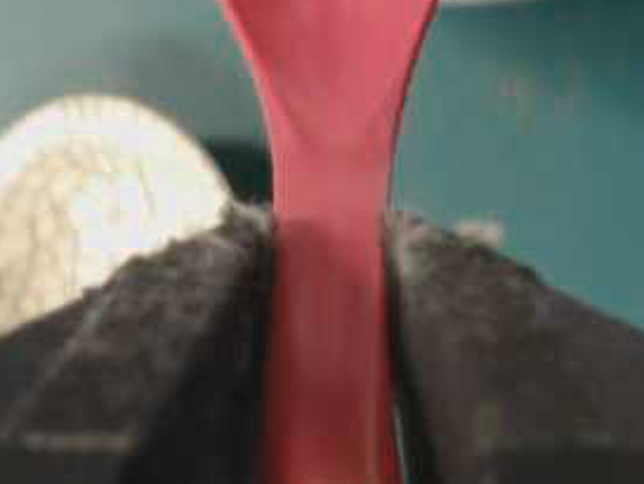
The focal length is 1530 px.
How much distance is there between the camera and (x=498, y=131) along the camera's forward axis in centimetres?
31.9

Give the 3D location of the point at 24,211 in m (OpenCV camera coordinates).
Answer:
(-0.061, -0.006, 0.318)

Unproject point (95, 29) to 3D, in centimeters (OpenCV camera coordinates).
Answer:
(-5.0, -4.7, 34.0)

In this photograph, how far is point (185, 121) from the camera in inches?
13.13

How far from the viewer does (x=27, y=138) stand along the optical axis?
12.25 inches

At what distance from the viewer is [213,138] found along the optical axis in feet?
1.088

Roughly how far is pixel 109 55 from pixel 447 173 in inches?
3.15

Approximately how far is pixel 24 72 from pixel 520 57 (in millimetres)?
111

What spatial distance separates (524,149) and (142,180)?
0.259 ft

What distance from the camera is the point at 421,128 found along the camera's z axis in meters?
0.322

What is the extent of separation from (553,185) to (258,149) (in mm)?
63

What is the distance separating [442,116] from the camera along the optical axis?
321 millimetres

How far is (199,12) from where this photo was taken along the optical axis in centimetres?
33.5

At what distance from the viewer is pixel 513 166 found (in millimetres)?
317

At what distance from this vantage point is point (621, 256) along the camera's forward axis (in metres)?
0.312

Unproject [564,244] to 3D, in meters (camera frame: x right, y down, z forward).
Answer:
(0.050, 0.000, 0.314)

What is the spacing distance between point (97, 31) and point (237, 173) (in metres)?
0.046
